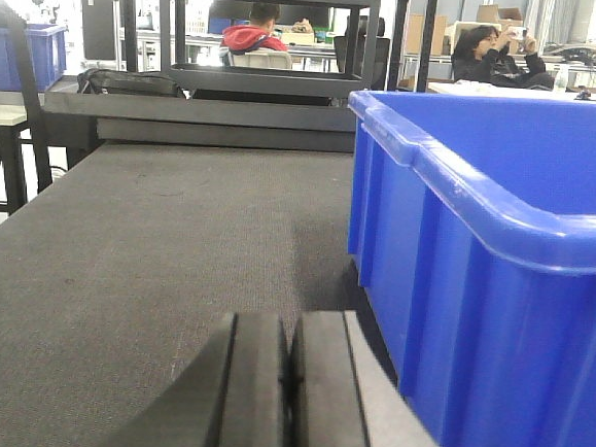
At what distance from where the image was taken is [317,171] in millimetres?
830

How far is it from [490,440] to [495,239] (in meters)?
0.095

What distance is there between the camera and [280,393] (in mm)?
80

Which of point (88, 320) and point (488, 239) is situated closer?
point (488, 239)

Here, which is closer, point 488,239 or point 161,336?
point 488,239

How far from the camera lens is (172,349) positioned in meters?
0.380

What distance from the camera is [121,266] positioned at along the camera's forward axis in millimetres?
496

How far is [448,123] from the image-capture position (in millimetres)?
505

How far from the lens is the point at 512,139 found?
510 mm

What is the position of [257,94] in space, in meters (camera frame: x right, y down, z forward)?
(-0.125, -0.404, 1.568)

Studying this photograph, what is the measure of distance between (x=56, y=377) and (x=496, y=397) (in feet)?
0.911

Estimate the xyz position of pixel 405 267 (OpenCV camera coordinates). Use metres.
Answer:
(0.068, 0.028, 0.330)

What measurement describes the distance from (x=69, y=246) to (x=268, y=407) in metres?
0.511

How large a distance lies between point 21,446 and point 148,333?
0.120 m

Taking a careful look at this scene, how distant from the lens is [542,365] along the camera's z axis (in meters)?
0.205

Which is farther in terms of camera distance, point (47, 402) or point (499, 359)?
point (47, 402)

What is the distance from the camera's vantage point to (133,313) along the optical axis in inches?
16.55

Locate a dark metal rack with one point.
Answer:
(272, 77)
